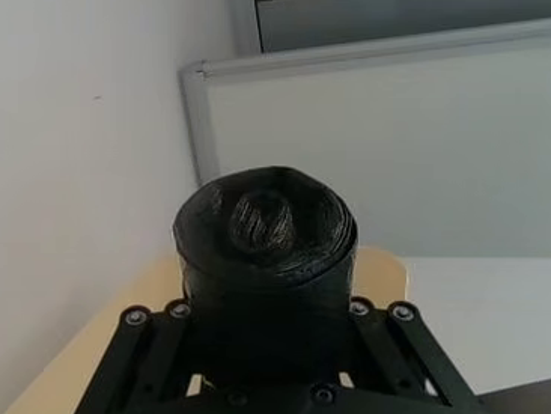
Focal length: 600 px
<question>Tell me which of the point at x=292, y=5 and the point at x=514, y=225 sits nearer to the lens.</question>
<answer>the point at x=514, y=225</answer>
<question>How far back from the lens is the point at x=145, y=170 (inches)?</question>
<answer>about 29.2 in</answer>
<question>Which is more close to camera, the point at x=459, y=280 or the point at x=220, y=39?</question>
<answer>the point at x=459, y=280</answer>
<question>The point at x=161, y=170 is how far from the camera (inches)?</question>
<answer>about 30.9 in</answer>
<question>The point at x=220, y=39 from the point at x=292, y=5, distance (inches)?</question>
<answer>about 7.7 in</answer>
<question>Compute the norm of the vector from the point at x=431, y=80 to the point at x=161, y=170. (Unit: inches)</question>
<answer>about 14.7 in</answer>
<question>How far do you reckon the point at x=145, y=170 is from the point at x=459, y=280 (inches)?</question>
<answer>about 15.7 in</answer>
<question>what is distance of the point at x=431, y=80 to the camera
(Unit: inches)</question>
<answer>about 31.0 in</answer>
